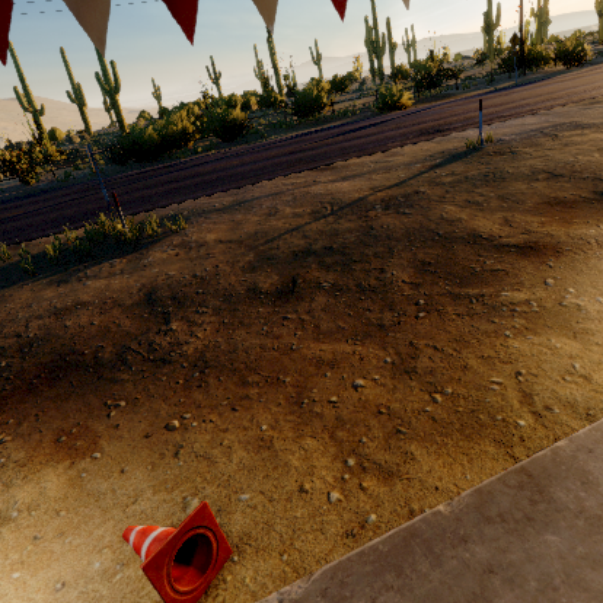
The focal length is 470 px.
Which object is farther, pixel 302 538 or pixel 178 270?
pixel 178 270

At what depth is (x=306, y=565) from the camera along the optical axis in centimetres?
282

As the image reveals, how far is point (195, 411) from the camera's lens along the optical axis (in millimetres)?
4228

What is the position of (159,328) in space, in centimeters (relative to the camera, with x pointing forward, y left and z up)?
(565, 164, -28)

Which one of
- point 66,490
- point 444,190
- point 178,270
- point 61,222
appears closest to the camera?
point 66,490

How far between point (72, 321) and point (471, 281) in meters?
5.01

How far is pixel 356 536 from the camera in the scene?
2.91 metres

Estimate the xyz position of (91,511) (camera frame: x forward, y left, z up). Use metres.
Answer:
(3.50, 1.43, -1.43)

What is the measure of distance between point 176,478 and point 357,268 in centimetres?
348

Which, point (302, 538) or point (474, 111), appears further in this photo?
point (474, 111)

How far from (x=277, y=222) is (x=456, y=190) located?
10.9 feet

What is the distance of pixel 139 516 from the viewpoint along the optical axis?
3372mm

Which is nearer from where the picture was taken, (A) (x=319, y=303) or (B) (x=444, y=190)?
(A) (x=319, y=303)

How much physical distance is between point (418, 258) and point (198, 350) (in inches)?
118

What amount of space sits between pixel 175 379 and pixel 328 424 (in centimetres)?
173

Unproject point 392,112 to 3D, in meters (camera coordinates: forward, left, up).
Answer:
(21.24, -4.39, 9.08)

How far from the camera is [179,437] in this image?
3.97 meters

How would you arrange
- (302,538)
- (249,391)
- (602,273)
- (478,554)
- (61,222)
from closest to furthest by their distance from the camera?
(478,554)
(302,538)
(249,391)
(602,273)
(61,222)

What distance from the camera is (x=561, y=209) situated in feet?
21.9

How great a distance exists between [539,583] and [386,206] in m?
6.64

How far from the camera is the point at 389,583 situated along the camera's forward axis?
2430mm

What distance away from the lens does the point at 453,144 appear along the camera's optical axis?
1154 cm

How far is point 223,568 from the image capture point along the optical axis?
2.90 meters
